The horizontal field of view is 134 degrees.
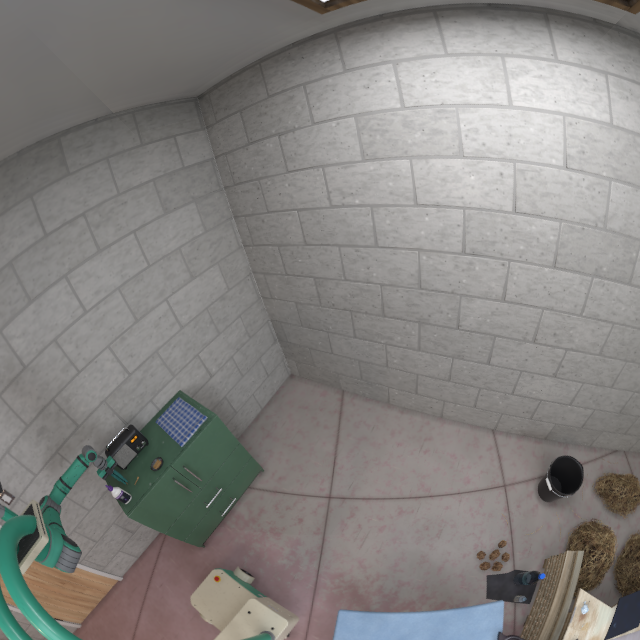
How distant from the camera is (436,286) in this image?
131.6 centimetres

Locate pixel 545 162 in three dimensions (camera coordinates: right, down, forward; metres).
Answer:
(0.879, -0.614, 0.684)

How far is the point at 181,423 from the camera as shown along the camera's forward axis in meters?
1.37

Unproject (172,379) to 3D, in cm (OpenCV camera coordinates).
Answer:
(-94.5, 38.1, 155.6)

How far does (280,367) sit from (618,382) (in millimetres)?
2682

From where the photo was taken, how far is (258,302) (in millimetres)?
2136

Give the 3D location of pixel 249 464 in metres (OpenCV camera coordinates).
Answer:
(-0.487, 0.999, 1.673)

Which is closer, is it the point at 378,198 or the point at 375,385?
the point at 378,198

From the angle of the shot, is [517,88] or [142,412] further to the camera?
[142,412]

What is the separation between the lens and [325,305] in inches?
72.03

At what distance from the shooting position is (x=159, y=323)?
1435 millimetres

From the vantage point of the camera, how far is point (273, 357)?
240.1 cm

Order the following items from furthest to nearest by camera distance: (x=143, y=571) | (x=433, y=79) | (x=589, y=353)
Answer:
(x=143, y=571)
(x=589, y=353)
(x=433, y=79)

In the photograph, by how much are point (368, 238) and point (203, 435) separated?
137.8cm

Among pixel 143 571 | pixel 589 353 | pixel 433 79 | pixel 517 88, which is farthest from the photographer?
pixel 143 571

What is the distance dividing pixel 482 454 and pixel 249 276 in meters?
2.18

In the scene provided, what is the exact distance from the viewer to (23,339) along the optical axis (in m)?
0.74

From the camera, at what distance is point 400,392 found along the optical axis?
6.489 ft

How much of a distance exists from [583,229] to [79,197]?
2296 mm

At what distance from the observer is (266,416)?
7.531 feet

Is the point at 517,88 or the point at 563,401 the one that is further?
the point at 563,401

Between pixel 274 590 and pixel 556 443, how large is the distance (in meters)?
2.22

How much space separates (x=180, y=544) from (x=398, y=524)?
1.58 m
